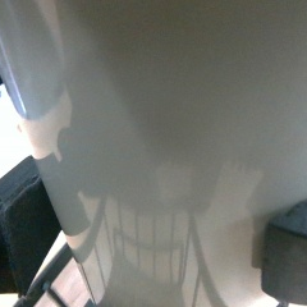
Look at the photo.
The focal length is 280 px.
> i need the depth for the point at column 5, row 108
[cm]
36.9
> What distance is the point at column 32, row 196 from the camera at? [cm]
7.5
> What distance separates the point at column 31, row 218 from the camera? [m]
0.075
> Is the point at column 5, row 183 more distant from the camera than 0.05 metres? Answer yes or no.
Yes.
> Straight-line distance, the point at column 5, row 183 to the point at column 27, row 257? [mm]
21
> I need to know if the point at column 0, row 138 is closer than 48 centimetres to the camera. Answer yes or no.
Yes.
